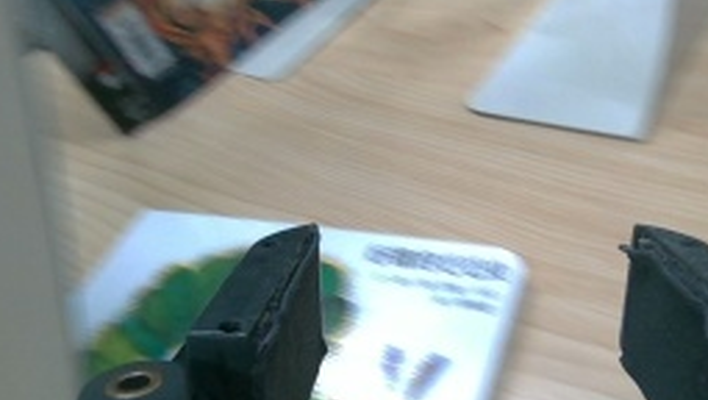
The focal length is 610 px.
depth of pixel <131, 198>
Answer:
about 331 mm
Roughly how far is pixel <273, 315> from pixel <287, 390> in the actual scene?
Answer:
about 11 mm
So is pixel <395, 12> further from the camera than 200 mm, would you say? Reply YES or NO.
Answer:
YES
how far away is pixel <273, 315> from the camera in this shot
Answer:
about 77 mm
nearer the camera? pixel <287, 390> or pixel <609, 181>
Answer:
pixel <287, 390>
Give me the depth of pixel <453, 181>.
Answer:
about 248 mm
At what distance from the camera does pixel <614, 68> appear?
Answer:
about 257 mm
